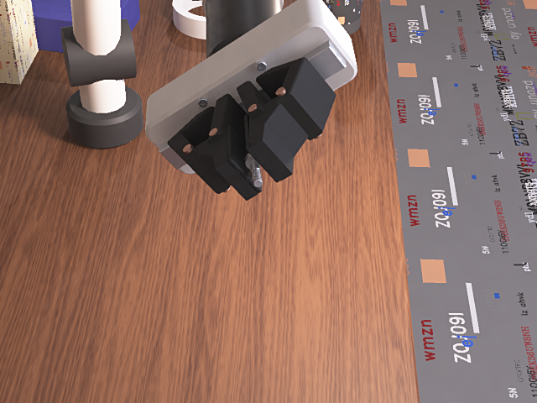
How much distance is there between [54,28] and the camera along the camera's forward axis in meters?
1.173

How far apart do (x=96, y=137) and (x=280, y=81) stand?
22.93 inches

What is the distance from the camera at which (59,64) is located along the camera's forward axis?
117.4 centimetres

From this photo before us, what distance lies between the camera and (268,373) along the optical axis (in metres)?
0.819

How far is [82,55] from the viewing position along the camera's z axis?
38.85 inches

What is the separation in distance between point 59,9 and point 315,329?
1.756ft

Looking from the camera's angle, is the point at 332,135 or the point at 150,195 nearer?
the point at 150,195

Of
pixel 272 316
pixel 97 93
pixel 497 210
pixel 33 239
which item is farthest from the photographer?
pixel 497 210

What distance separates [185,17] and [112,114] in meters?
0.228

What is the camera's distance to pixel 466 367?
6.125ft

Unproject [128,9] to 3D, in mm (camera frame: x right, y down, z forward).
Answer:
(-162, -223, 1210)

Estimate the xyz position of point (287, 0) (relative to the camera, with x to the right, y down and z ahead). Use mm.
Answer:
(24, -250, 1297)

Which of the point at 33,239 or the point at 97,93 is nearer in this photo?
the point at 33,239

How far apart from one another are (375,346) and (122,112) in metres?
0.366

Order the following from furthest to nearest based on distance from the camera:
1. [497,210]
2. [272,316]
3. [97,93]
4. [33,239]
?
[497,210] → [97,93] → [33,239] → [272,316]

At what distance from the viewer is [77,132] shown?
104.2cm

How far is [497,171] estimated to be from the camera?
2321 millimetres

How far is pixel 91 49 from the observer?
3.231 ft

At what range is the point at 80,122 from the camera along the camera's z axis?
103.1cm

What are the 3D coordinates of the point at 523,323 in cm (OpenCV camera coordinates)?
(47.9, 22.9, 195.4)

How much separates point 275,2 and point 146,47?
0.673m

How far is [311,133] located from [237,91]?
0.047 m
